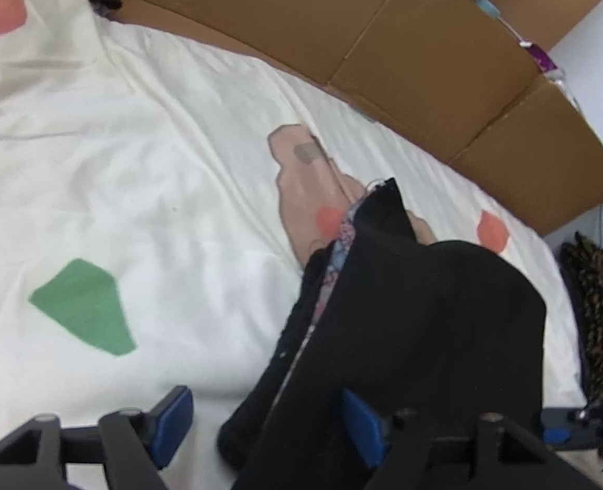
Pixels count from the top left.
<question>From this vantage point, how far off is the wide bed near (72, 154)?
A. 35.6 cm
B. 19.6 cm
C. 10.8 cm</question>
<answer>B</answer>
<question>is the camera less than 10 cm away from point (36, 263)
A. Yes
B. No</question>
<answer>B</answer>
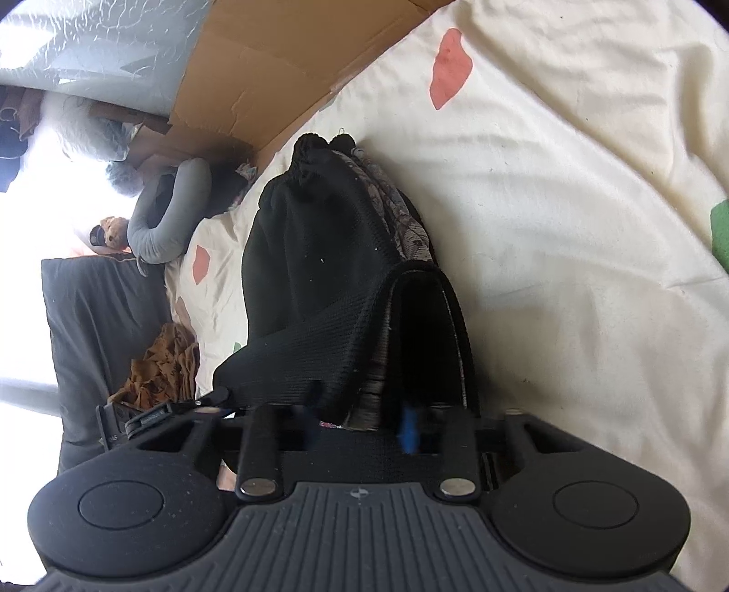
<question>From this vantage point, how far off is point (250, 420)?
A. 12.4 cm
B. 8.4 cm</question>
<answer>B</answer>
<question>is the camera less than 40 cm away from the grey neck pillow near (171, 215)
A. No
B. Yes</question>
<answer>A</answer>
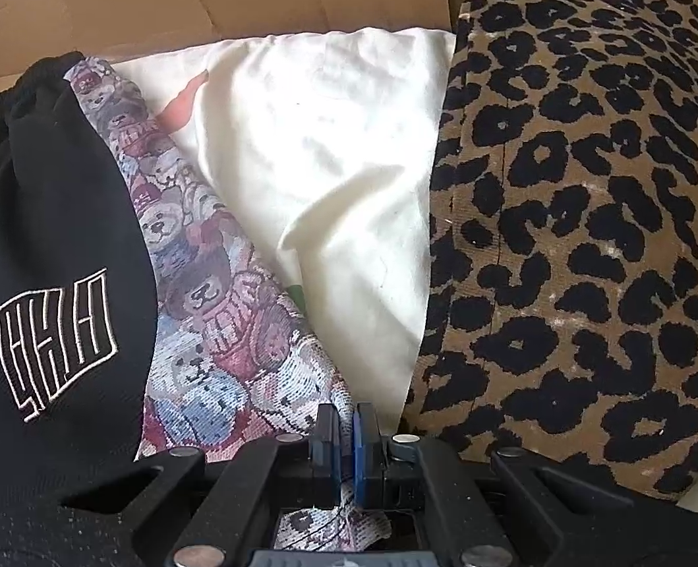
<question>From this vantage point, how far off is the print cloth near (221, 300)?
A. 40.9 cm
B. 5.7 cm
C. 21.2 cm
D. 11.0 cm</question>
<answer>C</answer>
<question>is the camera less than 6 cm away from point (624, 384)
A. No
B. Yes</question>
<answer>A</answer>
